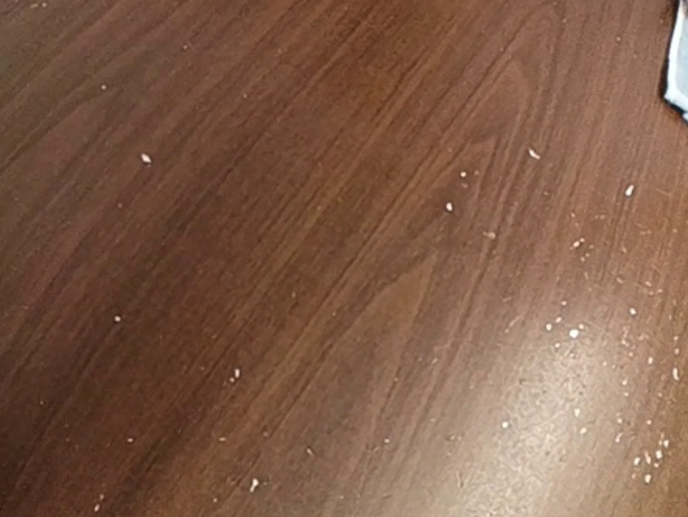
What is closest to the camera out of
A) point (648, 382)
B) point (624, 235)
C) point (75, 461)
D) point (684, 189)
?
point (75, 461)

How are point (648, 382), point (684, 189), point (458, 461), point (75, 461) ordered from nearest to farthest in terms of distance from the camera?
point (75, 461) < point (458, 461) < point (648, 382) < point (684, 189)

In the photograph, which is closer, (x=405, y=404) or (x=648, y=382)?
(x=405, y=404)

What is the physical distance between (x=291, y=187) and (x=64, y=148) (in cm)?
11.8

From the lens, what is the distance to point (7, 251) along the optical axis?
0.214m

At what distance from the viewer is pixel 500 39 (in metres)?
0.306

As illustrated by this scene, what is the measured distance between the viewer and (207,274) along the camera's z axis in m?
0.227

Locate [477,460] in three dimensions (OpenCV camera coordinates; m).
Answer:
(0.061, 0.091, 0.221)

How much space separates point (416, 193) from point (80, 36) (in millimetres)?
210

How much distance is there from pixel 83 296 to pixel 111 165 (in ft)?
0.216

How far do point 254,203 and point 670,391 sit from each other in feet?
0.806

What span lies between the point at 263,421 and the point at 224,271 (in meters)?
0.068

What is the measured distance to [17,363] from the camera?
19.9 centimetres

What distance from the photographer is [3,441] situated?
0.187 metres

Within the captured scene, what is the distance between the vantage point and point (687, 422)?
24.5cm

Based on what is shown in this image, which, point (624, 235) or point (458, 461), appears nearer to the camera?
point (458, 461)

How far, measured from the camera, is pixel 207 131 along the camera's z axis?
250 mm

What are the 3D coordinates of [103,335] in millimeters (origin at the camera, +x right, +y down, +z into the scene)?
(-105, 33, 211)

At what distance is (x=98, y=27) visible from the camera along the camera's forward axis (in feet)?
0.859

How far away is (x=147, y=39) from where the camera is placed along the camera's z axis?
263 mm

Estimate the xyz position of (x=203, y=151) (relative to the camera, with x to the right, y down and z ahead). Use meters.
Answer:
(-0.068, -0.052, 0.246)

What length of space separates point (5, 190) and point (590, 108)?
1.114 feet

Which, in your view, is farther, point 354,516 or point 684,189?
point 684,189
